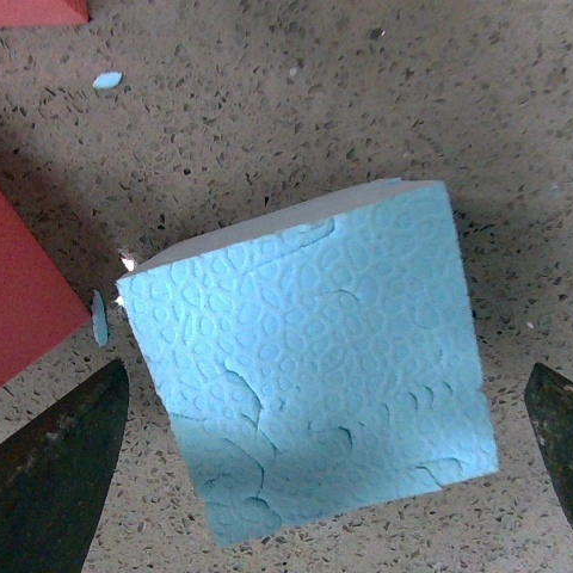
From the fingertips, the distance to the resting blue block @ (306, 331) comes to 2.2 cm.
